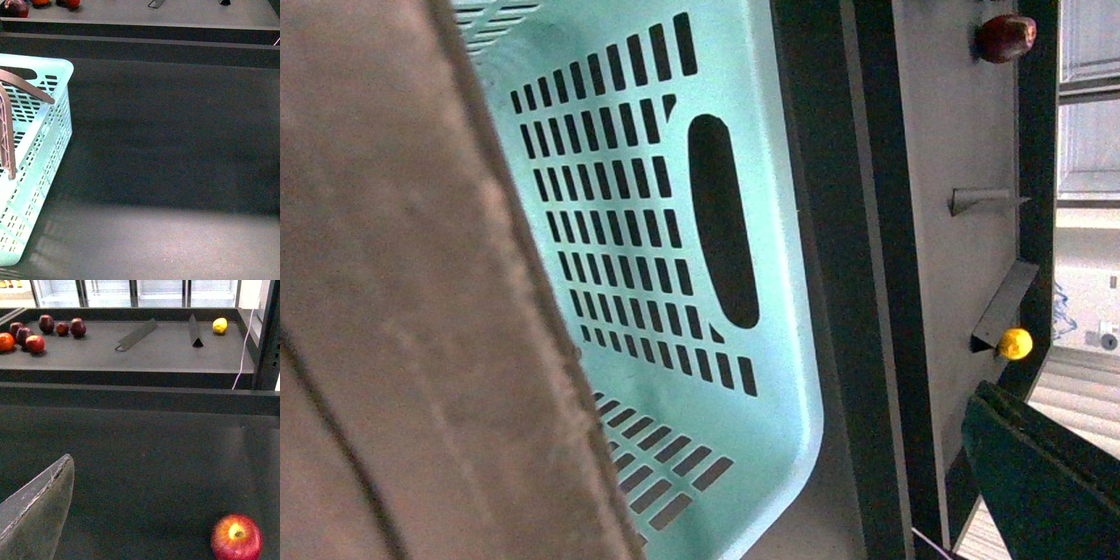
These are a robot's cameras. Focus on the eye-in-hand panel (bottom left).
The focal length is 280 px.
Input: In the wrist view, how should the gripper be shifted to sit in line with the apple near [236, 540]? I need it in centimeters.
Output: 10.0 cm right, then 31.8 cm down
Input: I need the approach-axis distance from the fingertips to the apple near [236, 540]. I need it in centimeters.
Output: 18.3 cm
